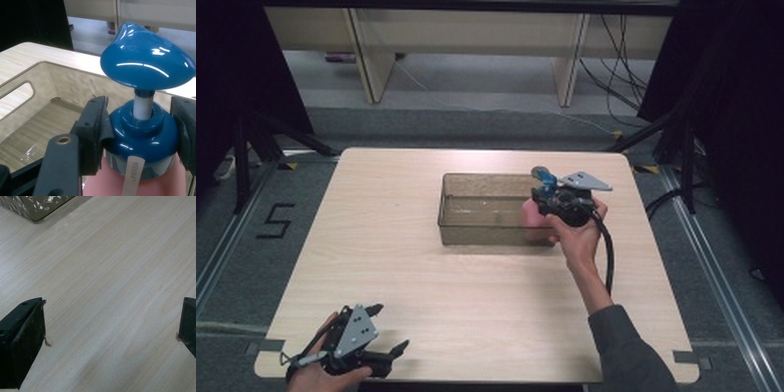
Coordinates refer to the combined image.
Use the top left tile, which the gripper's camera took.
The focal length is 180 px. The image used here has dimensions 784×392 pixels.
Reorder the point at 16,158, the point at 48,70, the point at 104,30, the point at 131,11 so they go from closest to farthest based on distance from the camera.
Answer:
the point at 16,158
the point at 48,70
the point at 131,11
the point at 104,30

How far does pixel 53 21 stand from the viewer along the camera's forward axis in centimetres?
121.7

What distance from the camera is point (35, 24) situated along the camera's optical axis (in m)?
1.276

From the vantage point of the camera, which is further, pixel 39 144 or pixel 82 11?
pixel 82 11

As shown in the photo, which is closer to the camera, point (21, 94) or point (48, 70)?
point (48, 70)

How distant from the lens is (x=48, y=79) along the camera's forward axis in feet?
1.019

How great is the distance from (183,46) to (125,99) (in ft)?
5.976

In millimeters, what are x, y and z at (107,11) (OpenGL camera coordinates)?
(85, 760, -1547)

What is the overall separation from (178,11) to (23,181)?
1488 mm

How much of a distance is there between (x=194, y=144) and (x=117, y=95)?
189 mm

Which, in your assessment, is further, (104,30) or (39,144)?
(104,30)

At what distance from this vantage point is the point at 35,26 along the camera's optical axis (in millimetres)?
1282

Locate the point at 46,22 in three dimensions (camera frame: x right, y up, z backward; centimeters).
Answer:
(-33.8, 50.8, -124.4)

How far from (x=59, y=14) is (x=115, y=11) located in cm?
54.4

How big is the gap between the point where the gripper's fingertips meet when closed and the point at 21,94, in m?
0.311

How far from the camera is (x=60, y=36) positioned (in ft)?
4.157

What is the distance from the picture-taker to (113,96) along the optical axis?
0.259m

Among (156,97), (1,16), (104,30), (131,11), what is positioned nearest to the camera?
(156,97)

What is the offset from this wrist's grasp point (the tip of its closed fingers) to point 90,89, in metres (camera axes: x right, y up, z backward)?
(-0.033, 0.020, -0.167)

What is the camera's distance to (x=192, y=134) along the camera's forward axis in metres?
0.068

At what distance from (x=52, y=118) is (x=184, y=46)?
1858 millimetres

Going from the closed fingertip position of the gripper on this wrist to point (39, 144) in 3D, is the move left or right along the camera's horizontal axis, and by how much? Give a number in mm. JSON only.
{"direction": "left", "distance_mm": 106}

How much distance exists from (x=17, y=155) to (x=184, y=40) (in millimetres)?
2059

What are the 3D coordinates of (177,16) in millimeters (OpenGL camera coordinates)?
(597, 618, -1262)

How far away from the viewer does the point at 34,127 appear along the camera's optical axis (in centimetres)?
29.1

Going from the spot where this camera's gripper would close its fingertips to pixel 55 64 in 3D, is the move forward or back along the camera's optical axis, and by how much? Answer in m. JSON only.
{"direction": "forward", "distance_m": 0.175}

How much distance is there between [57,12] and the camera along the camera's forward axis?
1165 millimetres
